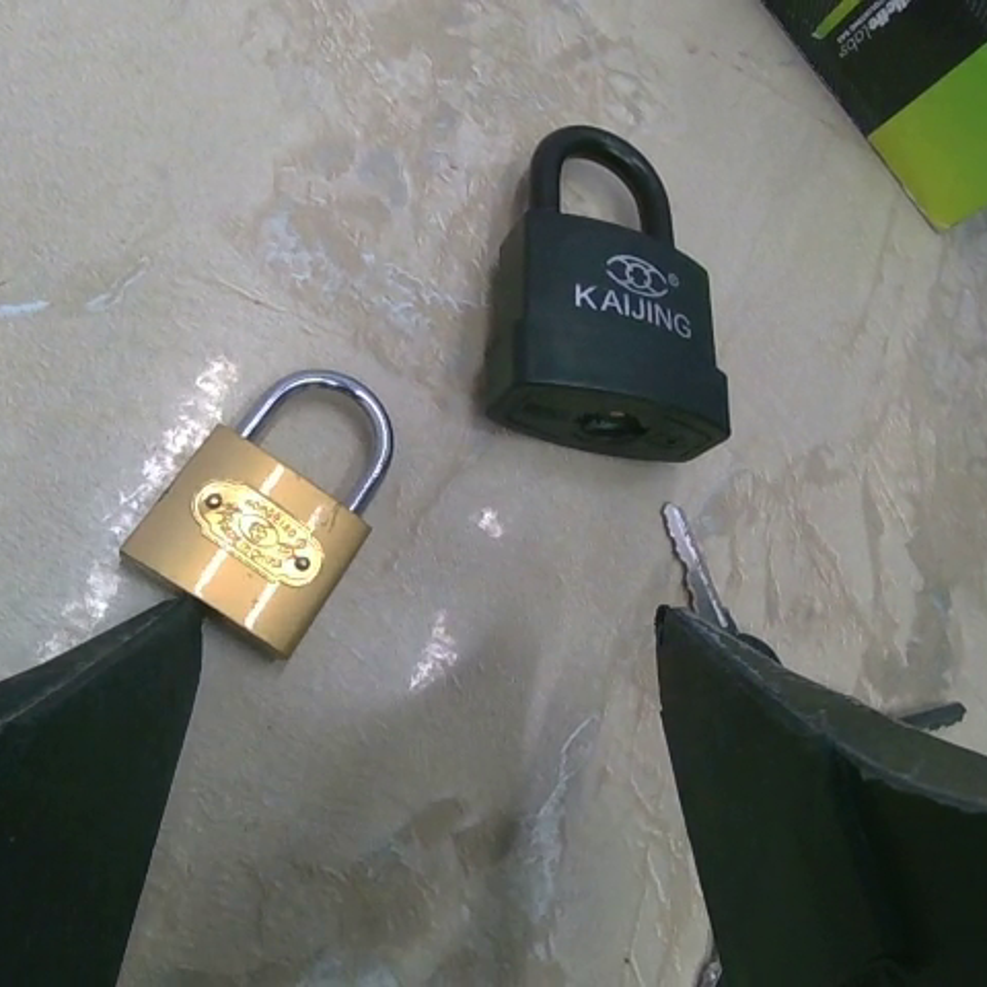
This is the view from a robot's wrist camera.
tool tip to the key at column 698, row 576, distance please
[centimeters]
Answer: 8.3 centimeters.
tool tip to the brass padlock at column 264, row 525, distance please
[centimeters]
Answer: 3.7 centimeters.
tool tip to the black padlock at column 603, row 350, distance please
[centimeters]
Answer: 7.3 centimeters.
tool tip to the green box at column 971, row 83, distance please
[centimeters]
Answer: 24.9 centimeters.
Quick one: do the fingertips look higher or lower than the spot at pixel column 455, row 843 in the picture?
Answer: Higher.
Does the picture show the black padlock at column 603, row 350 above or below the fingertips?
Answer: Above.
